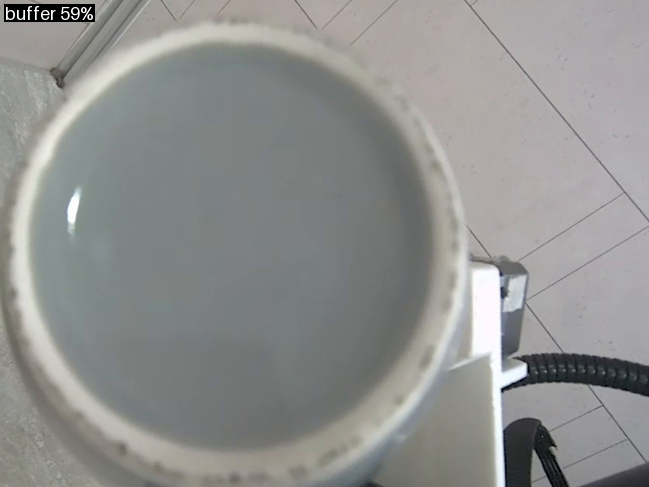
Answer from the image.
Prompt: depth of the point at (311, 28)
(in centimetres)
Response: Approx. 65.0 centimetres.

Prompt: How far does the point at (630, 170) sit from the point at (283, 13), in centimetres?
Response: Approx. 40.0 centimetres.

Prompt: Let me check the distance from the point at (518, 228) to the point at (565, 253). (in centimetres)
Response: Approx. 4.9 centimetres.

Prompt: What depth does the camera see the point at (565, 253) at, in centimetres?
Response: Approx. 62.4 centimetres.

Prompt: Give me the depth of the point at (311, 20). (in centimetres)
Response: Approx. 64.8 centimetres.

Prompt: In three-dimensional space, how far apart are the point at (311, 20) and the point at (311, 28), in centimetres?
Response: Approx. 0.9 centimetres.

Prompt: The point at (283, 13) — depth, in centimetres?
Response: Approx. 65.5 centimetres.

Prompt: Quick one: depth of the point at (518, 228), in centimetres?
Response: Approx. 63.0 centimetres.

